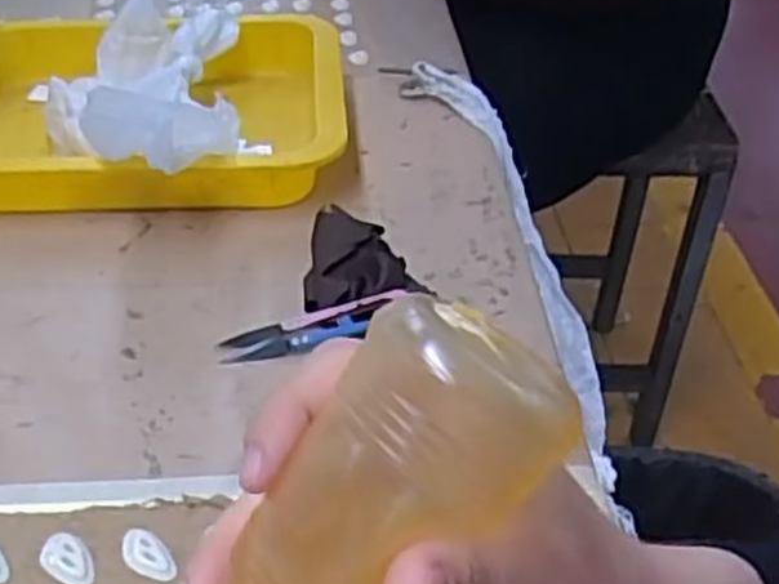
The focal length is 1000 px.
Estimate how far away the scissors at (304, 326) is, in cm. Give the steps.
Edges: (217, 350), (416, 292)
Real size across the view: about 10.2 cm
Size in pixels = sqrt((416 - 217)^2 + (350 - 292)^2) = 207 px
Depth = focal length * real size / size in pixels = 1000 * 10.2 / 207 = 49.3 cm
